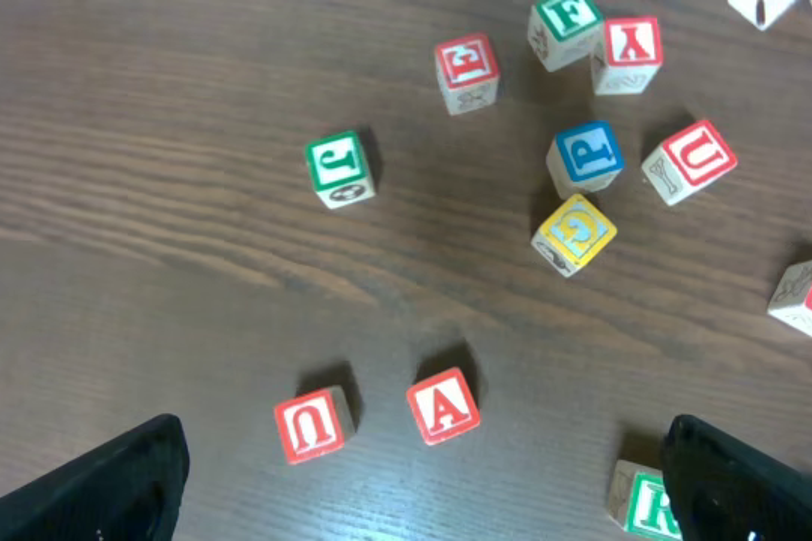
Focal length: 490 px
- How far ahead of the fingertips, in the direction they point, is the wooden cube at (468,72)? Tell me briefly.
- Around 22.4 centimetres forward.
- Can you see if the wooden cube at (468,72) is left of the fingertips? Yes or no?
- no
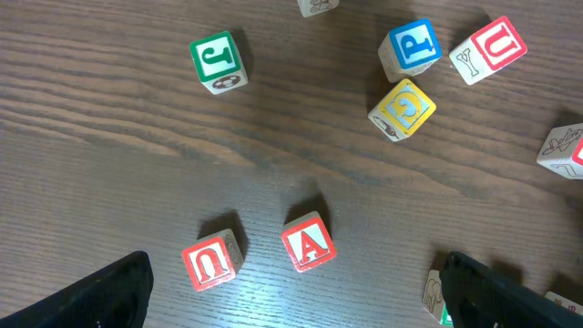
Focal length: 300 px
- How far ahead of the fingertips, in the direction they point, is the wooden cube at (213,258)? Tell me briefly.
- Around 8.0 centimetres forward.
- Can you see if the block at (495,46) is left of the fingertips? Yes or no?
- no
